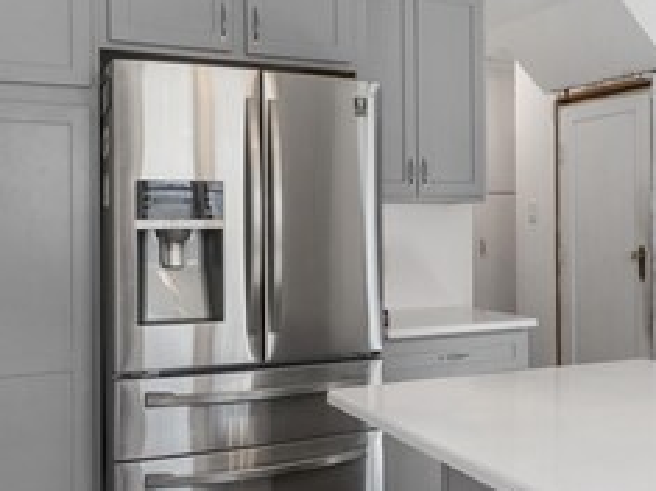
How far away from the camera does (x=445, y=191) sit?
3794 millimetres

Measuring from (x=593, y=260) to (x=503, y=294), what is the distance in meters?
1.01

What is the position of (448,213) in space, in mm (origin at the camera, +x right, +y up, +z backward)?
(586, 154, -4149)

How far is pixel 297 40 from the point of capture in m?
3.17

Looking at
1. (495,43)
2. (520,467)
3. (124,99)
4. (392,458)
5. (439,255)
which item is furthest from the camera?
(495,43)

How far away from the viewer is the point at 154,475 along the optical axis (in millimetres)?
2748

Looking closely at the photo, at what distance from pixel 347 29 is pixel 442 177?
2.77 ft

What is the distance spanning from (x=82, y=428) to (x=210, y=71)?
1.17 meters

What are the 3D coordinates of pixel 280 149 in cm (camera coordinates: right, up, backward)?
(-13, 31, -286)

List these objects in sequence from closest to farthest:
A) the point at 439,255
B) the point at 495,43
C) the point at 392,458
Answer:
the point at 392,458
the point at 439,255
the point at 495,43

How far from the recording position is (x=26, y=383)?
2850 mm

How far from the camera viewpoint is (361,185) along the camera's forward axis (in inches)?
117

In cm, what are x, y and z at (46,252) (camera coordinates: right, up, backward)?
(-82, -2, -287)

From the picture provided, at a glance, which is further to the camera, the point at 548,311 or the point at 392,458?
the point at 548,311

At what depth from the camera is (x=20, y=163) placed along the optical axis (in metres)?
2.85

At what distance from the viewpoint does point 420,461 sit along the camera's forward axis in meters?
3.41

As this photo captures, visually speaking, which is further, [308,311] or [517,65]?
[517,65]

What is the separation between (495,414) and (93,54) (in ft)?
6.03

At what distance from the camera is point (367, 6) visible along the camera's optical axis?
3.60 metres

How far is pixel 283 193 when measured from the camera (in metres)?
2.86

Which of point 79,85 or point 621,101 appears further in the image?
point 621,101

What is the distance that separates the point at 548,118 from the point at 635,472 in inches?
172

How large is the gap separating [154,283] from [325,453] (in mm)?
777
